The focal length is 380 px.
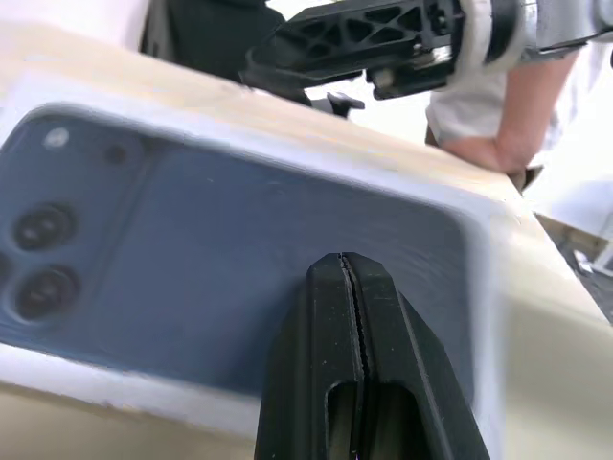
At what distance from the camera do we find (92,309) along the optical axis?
0.311ft

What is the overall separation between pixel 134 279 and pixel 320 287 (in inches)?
2.12

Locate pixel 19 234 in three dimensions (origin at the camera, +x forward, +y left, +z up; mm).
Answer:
(99, 76, -1)

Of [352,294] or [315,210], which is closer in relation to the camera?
[352,294]

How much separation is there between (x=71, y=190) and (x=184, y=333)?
0.055 m

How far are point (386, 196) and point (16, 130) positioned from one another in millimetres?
120

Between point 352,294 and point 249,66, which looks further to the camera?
point 249,66

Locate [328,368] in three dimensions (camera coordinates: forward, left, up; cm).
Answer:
(5.8, -0.3, -2.1)

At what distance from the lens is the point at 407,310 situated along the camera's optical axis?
72 mm

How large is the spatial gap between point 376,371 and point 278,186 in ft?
0.253

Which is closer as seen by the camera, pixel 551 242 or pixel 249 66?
pixel 249 66

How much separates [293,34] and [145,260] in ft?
0.381

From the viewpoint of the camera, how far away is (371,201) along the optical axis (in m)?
0.123

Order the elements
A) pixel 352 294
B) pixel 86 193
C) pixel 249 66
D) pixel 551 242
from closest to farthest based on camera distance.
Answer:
pixel 352 294 < pixel 86 193 < pixel 249 66 < pixel 551 242

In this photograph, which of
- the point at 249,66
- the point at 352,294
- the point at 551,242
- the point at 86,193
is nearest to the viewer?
the point at 352,294

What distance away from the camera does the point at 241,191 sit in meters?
0.119

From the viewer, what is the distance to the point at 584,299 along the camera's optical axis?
0.283m

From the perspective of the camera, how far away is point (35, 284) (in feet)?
0.314

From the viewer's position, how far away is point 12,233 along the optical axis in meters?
0.099

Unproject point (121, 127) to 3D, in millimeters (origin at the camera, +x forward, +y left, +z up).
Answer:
(125, 62, 35)

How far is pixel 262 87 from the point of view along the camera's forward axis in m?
0.170

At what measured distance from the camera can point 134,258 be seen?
0.101 metres

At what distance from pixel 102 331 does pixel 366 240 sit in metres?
0.076
